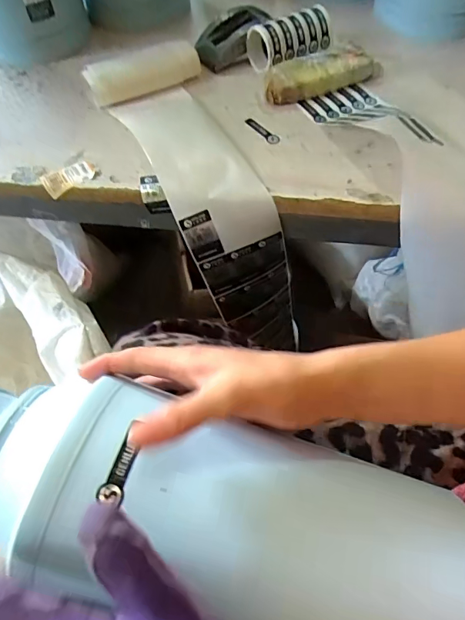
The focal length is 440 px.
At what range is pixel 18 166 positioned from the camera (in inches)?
18.86

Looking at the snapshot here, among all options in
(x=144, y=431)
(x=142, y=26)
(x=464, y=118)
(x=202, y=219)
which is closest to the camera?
(x=144, y=431)

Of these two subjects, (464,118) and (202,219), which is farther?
(464,118)

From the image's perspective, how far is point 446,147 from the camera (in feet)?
1.523

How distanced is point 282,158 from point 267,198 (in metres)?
0.065

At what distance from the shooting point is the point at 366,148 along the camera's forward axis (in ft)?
1.594

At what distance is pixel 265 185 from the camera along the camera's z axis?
1.502ft

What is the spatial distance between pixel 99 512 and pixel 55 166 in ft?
1.315

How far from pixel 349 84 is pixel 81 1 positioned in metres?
0.401

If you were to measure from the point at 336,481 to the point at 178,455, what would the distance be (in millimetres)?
104

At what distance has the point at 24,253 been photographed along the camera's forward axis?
3.158ft

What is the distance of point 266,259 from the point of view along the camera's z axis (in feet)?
1.640

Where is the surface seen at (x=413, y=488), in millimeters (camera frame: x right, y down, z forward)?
(130, 128, 313)

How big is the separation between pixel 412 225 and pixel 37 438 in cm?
38.3

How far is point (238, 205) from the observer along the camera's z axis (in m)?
0.452

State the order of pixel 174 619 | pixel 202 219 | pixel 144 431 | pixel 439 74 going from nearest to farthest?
pixel 174 619 < pixel 144 431 < pixel 202 219 < pixel 439 74

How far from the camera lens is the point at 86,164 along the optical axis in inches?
18.74

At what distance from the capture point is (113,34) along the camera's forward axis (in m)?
0.659

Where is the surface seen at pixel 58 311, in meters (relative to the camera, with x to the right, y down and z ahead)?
(-0.187, 0.002, 0.468)

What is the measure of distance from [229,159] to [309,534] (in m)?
0.371

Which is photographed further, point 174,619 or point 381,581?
point 381,581

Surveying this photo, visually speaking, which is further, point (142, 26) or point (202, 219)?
point (142, 26)

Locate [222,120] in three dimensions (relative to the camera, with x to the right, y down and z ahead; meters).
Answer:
(-0.012, -0.227, 0.522)
